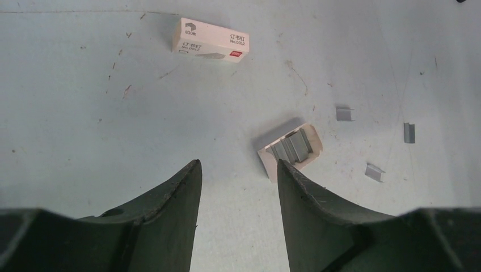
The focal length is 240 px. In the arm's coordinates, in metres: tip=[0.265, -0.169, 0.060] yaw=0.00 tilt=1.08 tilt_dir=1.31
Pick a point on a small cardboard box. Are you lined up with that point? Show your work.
Small cardboard box: pixel (206, 41)
Where the gripper would land, going straight down: (210, 167)
Offset right in the picture: about -0.015 m
Offset up in the picture: about 0.090 m
Picture right, in the arm's axes = (cos(yaw), sin(yaw)) = (cos(0.00), sin(0.00)) = (1.000, 0.000)
Picture up, in the arm's axes = (-sin(yaw), cos(yaw)) = (0.000, 1.000)
Move = offset right * picture right + offset up * picture up = -0.015 * (1.000, 0.000) + 0.090 * (0.000, 1.000) = (-0.015, 0.090) m
Goal = tip + move = (0.265, -0.169) + (-0.015, 0.090) = (0.250, -0.079) m
Length of the move = sqrt((-0.015)^2 + 0.090^2) = 0.091 m
Lined up (within 0.02 m)? 0.091 >= 0.02, so no
